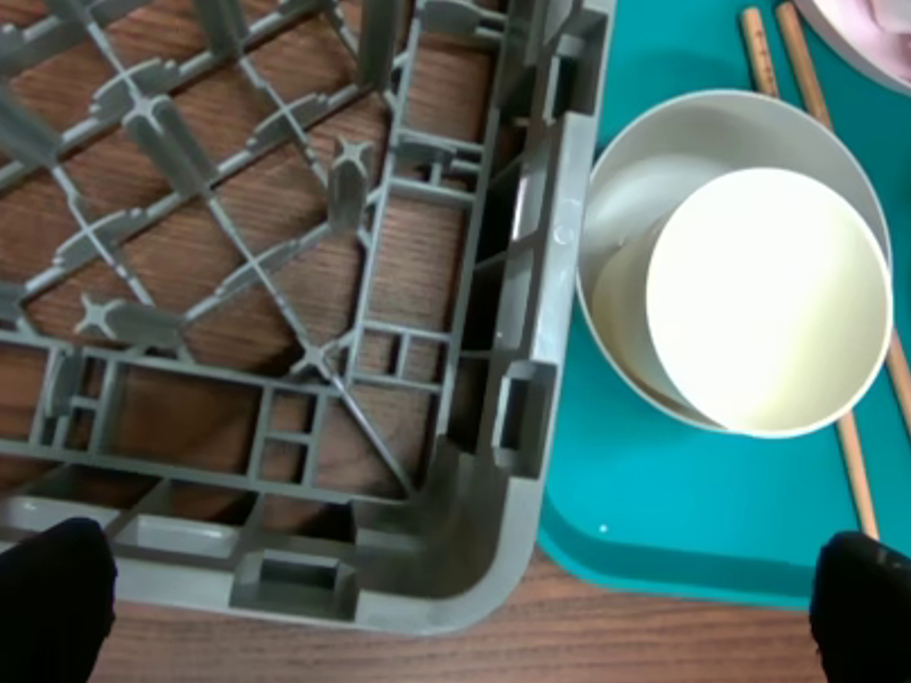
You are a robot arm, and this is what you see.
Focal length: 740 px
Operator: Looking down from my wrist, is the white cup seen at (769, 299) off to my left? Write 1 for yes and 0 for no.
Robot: 0
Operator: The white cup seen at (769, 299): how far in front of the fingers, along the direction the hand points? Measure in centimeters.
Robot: around 12 cm
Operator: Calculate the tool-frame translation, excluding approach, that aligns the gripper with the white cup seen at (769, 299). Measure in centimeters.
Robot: 9 cm right; 2 cm down
